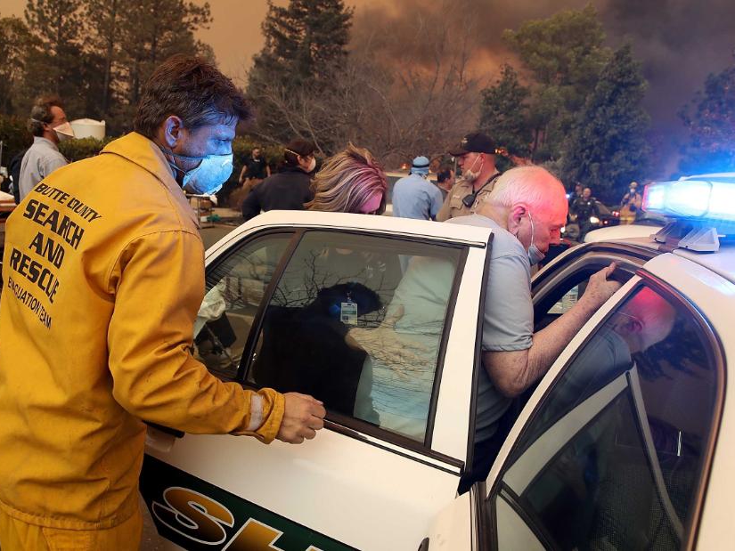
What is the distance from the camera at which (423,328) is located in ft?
5.42

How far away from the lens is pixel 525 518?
1269mm

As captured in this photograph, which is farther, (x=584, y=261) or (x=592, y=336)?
(x=584, y=261)

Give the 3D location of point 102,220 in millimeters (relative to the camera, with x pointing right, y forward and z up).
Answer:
(-547, 1238, 114)

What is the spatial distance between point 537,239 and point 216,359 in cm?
109

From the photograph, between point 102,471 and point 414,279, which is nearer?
point 102,471

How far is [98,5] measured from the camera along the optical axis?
27.2 m

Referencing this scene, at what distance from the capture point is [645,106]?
30325 mm

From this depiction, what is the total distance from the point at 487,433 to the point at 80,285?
1.16 m

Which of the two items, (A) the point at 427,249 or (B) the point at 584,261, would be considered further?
(B) the point at 584,261

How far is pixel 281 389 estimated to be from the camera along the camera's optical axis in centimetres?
177

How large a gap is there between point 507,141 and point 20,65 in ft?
72.1

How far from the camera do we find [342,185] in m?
2.44

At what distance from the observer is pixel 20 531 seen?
138cm

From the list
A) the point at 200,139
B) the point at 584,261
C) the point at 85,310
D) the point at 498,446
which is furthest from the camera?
the point at 584,261

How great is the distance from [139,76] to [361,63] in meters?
15.0

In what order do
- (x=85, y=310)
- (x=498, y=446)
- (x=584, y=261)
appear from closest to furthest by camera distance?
(x=85, y=310) → (x=498, y=446) → (x=584, y=261)

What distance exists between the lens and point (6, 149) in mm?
16714

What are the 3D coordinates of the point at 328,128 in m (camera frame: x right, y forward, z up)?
(-1.07, 16.61, 3.95)

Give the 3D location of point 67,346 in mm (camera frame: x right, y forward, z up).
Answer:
(-632, 1259, -150)

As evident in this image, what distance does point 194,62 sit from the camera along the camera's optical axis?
149cm

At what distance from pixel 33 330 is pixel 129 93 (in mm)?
30040

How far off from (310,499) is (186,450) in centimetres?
42
